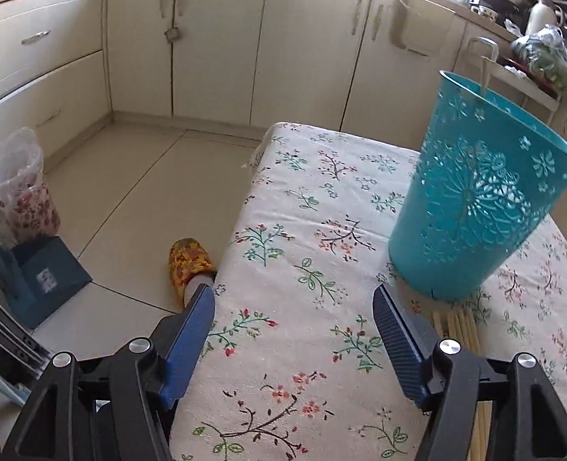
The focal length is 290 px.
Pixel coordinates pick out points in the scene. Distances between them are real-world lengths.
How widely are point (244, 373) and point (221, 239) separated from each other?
67.1cm

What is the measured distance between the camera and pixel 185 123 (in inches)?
46.27

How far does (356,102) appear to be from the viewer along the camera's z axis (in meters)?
0.996

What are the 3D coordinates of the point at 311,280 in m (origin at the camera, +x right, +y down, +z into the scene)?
(0.021, 0.037, 0.214)

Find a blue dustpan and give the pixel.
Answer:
(46, 276)

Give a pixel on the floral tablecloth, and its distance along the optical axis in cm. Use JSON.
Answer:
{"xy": [294, 238], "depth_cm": 24.1}

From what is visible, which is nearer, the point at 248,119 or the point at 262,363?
the point at 262,363

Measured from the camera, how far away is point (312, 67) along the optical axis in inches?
36.79

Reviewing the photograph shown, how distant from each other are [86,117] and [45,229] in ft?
2.107

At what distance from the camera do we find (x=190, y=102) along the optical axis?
43.39 inches

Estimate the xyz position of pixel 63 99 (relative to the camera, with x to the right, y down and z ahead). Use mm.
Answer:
(-901, -510, 816)

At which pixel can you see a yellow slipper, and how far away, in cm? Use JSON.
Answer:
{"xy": [189, 262], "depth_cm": 66.1}

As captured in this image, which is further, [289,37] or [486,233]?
[289,37]

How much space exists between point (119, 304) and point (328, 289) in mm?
600

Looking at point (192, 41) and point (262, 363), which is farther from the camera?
point (192, 41)

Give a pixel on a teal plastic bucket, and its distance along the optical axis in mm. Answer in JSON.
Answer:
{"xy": [478, 196], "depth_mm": 145}

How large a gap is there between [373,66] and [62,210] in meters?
1.218

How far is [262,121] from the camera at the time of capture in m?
1.128

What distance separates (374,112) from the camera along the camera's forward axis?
1011mm

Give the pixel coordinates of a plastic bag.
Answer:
[21,187]

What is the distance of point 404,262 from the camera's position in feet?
0.731

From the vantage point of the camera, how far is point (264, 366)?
160 millimetres
